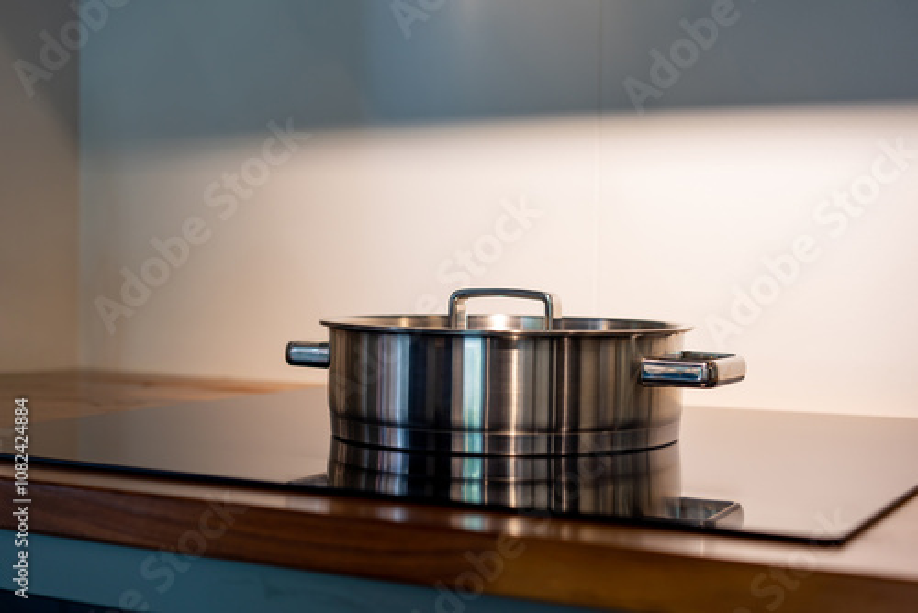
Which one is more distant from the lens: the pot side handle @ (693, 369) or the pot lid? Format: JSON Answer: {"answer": "pot lid"}
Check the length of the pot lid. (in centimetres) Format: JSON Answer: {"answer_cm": 27.7}
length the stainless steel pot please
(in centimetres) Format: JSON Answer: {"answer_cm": 28.3}
